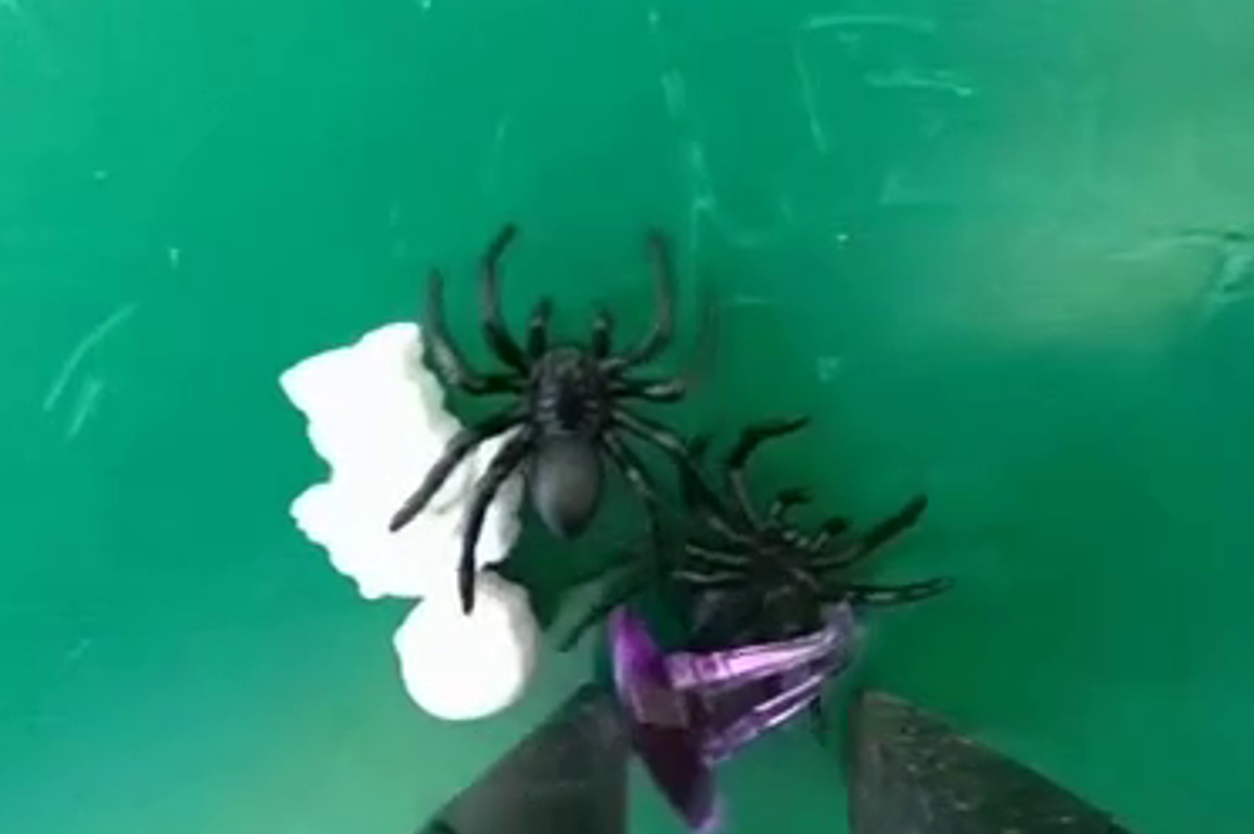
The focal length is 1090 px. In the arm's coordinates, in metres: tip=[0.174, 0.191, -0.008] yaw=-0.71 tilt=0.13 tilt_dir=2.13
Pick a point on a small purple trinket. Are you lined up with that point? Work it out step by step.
Small purple trinket: at (704, 701)
Where the gripper would land: (742, 731)
Error right in the image ≈ -0.004 m
Error up in the image ≈ 0.007 m
Image right, in the arm's axes = (cos(yaw), sin(yaw)) = (cos(-0.71), sin(-0.71)) = (0.758, -0.652)
Image up, in the arm's axes = (-sin(yaw), cos(yaw)) = (0.652, 0.758)
Move = error right × image right + error up × image up = -0.004 × (0.758, -0.652) + 0.007 × (0.652, 0.758) = (0.002, 0.008) m
New position = tip + move = (0.174, 0.191) + (0.002, 0.008) = (0.176, 0.199) m
Distance to move = √(0.002² + 0.008²) = 0.008 m
Lined up (within 0.02 m)? 0.008 < 0.02, so yes
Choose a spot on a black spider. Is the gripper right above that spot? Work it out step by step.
Black spider: at (754, 570)
Where the gripper would land: (742, 731)
Error right in the image ≈ 0.001 m
Error up in the image ≈ 0.018 m
Image right, in the arm's axes = (cos(yaw), sin(yaw)) = (cos(-0.71), sin(-0.71)) = (0.758, -0.652)
Image up, in the arm's axes = (-sin(yaw), cos(yaw)) = (0.652, 0.758)
Move = error right × image right + error up × image up = 0.001 × (0.758, -0.652) + 0.018 × (0.652, 0.758) = (0.012, 0.013) m
New position = tip + move = (0.174, 0.191) + (0.012, 0.013) = (0.186, 0.204) m
Distance to move = √(0.012² + 0.013²) = 0.018 m
Lined up (within 0.02 m)? 0.018 < 0.02, so yes
